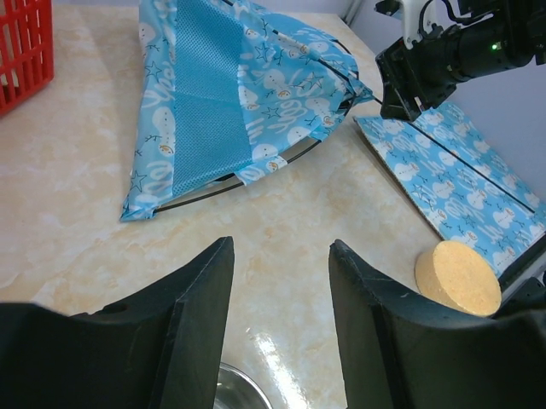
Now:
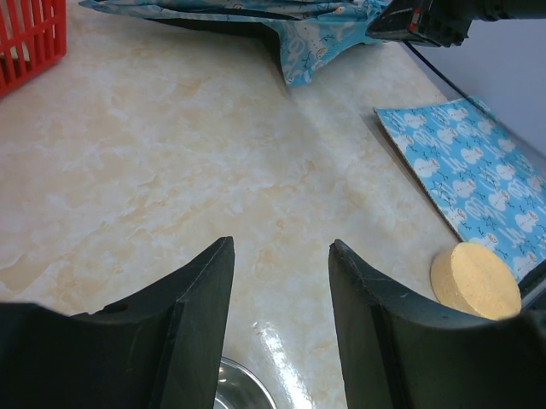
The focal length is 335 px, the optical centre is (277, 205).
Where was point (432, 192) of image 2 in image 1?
[412, 194]
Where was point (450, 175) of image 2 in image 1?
[430, 177]
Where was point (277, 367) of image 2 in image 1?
[271, 370]
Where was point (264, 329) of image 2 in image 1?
[257, 334]
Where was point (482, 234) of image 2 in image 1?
[462, 232]
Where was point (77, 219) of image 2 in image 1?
[71, 237]
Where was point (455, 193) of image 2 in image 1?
[434, 195]
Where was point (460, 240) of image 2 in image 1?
[441, 239]
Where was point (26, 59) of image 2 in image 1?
[16, 85]
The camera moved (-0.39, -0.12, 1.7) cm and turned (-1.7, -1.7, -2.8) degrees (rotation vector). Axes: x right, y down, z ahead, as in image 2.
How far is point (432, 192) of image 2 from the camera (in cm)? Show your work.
Same point in image 1: (412, 194)
Lens distortion: small
Without the rotation = (412, 194) rotated by (1.7, 1.7, 2.8) degrees = (424, 191)
Disparity in x = 424 - 432 = -8 px, too small to triangulate
Estimated depth ~ 50.8 cm
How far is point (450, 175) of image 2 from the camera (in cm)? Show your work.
Same point in image 1: (430, 177)
Lens distortion: small
Without the rotation = (430, 177) rotated by (1.7, 1.7, 2.8) degrees = (444, 174)
Disparity in x = 444 - 450 = -6 px, too small to triangulate
Estimated depth ~ 54.7 cm
